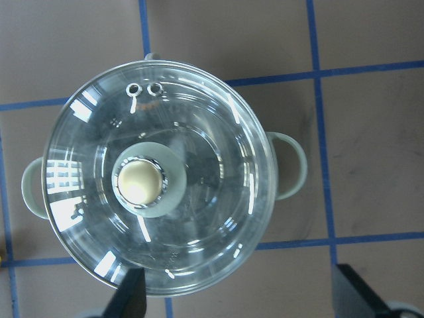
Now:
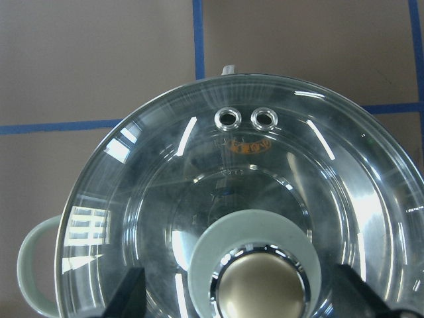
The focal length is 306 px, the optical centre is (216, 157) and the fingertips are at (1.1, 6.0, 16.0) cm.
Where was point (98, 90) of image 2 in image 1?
[74, 73]
